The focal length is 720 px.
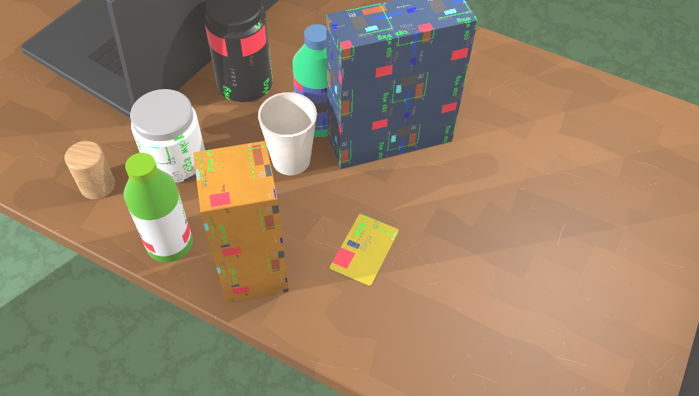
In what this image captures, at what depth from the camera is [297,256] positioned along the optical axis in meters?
0.854

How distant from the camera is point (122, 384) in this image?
5.088 ft

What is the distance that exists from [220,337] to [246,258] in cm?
92.3

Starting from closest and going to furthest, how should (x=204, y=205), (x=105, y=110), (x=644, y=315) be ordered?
(x=204, y=205) < (x=644, y=315) < (x=105, y=110)

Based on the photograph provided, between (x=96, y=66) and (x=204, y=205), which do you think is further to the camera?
(x=96, y=66)

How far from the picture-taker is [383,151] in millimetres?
924

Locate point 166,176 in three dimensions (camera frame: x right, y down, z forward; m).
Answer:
(-0.196, -0.023, 0.766)

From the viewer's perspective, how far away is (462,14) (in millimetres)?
785

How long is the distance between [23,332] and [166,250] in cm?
97.9

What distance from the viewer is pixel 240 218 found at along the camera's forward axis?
682 mm

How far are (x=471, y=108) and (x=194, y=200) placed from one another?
39.4 centimetres

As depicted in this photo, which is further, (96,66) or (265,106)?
(96,66)

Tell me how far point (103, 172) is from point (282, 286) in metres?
0.263

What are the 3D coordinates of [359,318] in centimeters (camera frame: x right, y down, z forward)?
(1.2, 13.6, 80.9)

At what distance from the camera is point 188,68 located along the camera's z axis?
990 mm

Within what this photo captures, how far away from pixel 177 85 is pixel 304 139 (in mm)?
242

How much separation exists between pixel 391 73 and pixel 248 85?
0.771 feet

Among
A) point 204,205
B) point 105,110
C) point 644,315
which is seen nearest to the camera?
point 204,205

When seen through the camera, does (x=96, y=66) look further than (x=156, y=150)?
Yes

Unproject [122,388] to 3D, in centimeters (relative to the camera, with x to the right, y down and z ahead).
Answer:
(-48.9, 41.0, 154.6)

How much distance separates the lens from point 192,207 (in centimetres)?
89.0

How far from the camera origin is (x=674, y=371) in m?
0.780

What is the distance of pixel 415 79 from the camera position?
82.9 cm
